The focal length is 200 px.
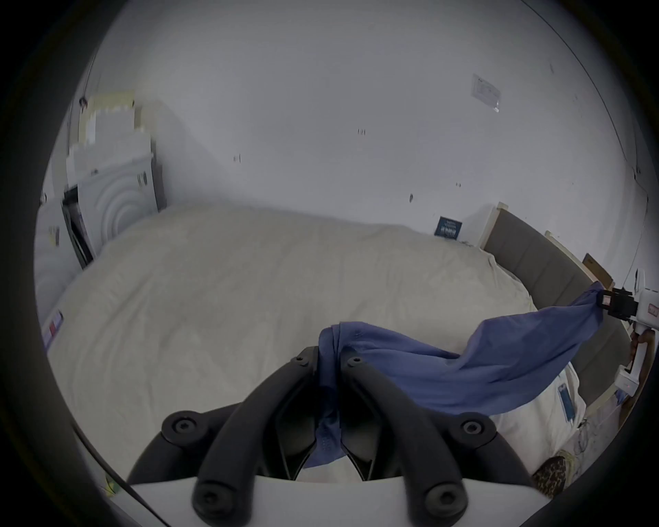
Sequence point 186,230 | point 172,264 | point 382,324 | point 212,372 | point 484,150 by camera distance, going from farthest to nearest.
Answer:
point 484,150 > point 186,230 > point 172,264 > point 382,324 > point 212,372

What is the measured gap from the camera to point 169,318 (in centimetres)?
35.4

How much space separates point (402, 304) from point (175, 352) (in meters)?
0.58

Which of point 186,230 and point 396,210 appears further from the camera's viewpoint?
point 396,210

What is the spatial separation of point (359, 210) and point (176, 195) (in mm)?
1215

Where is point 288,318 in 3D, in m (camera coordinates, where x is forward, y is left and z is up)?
(0.432, 0.097, -0.125)

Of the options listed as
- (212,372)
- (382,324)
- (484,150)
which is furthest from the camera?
(484,150)

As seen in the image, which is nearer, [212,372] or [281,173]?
[212,372]

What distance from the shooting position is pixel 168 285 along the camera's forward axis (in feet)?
1.40

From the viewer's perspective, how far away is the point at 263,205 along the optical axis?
104.6 cm

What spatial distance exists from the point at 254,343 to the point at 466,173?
1266 mm

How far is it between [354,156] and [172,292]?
0.96 m

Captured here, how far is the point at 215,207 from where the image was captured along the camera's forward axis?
3.012ft

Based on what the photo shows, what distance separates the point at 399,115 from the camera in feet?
2.44

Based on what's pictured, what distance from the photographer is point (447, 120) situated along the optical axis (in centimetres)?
71.4

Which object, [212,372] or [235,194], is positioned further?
[235,194]

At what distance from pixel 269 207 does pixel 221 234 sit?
0.42 metres

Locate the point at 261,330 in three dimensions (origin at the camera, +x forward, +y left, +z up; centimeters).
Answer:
(39.0, 15.0, -14.5)

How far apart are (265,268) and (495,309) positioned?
820 millimetres

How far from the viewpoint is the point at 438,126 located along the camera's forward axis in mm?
741

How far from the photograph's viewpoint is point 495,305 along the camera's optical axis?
0.56 meters

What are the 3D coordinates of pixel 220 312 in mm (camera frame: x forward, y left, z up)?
(406, 260, -114)

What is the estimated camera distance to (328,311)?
0.47 m
